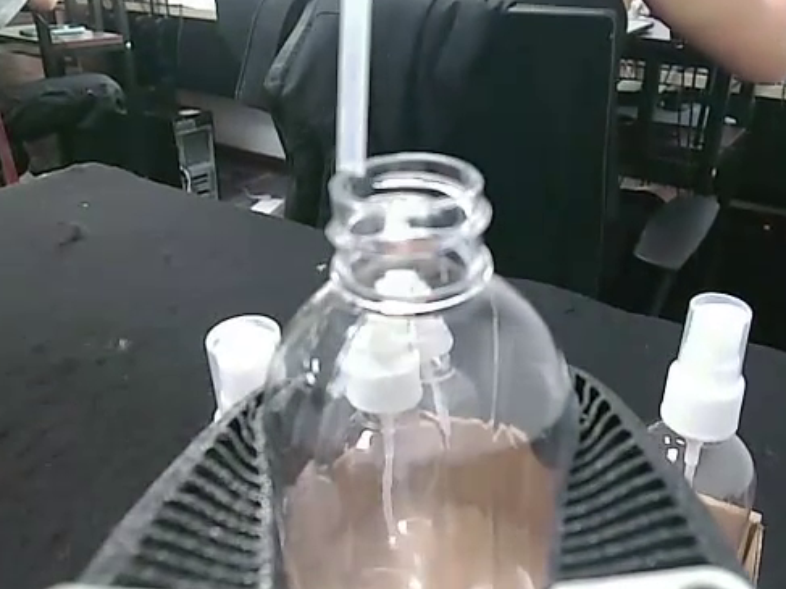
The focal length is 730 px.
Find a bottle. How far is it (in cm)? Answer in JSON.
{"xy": [423, 410], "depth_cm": 9.8}
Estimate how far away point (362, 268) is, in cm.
9.7
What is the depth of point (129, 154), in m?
2.022
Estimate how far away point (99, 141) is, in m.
1.971
